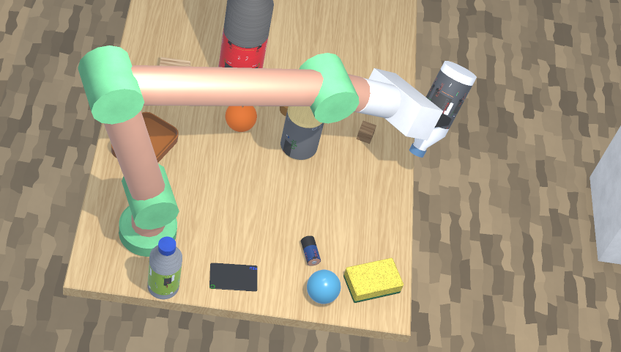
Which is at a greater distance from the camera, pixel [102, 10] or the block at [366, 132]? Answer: pixel [102, 10]
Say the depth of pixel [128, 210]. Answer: 203 centimetres
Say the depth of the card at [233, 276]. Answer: 202 centimetres
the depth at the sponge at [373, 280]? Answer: 203 centimetres
